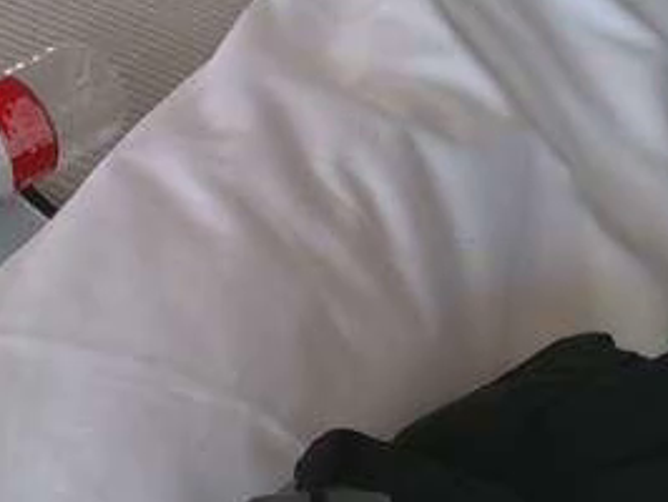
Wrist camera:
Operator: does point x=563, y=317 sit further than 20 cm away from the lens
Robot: yes
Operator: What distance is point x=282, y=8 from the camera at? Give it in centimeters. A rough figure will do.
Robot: Around 53 cm.
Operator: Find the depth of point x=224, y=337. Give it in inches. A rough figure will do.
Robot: About 11 in from the camera.
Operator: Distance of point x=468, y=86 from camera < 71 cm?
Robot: yes
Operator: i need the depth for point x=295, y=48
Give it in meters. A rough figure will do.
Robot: The depth is 0.47 m.
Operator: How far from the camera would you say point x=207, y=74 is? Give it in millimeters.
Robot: It's about 448 mm away.
